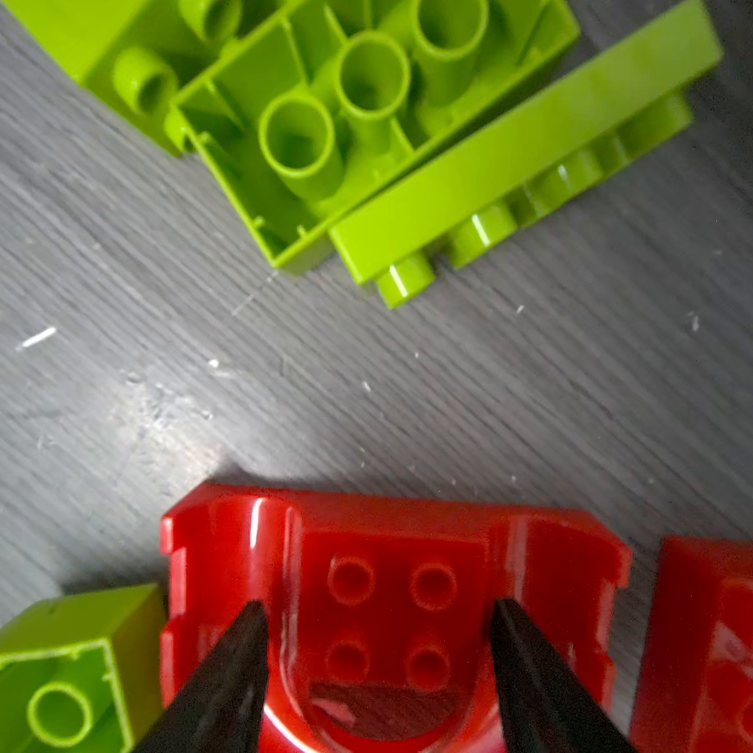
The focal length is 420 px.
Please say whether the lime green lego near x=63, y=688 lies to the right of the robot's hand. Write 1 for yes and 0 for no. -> 0
